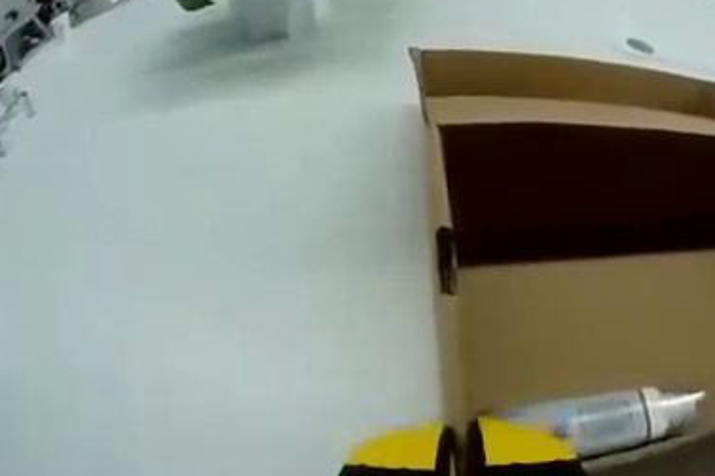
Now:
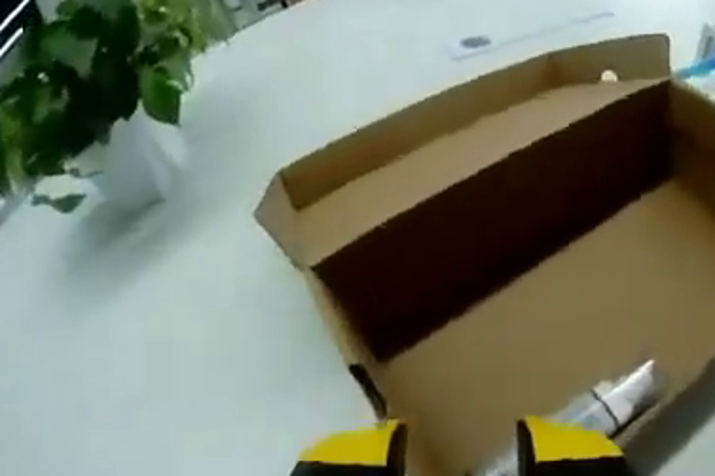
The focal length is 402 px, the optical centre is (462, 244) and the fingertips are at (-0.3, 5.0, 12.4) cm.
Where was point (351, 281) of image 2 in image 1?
[464, 168]
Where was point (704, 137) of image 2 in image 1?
out of view
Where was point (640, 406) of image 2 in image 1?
[674, 429]
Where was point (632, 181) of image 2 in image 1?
out of view
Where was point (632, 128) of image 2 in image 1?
out of view
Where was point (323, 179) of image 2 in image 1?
[460, 83]
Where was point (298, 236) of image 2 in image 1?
[426, 107]
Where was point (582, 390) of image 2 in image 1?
[632, 386]
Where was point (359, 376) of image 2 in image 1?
[442, 242]
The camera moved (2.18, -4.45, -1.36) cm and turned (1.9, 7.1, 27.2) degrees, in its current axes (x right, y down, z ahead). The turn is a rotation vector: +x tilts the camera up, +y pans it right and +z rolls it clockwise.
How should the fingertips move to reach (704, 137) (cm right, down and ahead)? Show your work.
Match in image 1: out of view, so can't triangulate
Estimated depth ≈ 26.1 cm
Right of the camera ≈ 18.7 cm
Down from the camera ≈ -8.3 cm
Offset = (right, down, depth) - fingertips = (18.7, -8.3, 26.1) - (-0.3, 5.0, 12.4) = (19.0, -13.3, 13.7) cm
Is that point where the fingertips would close? no
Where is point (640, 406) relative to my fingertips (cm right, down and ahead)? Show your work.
Match in image 1: (674, 429)
Lens distortion: too large to triangulate
Estimated depth ≈ 19.4 cm
Right of the camera ≈ 9.8 cm
Down from the camera ≈ 9.0 cm
Offset = (right, down, depth) - fingertips = (9.8, 9.0, 19.4) - (-0.3, 5.0, 12.4) = (10.1, 4.0, 7.0) cm
Is that point where the fingertips would close? no
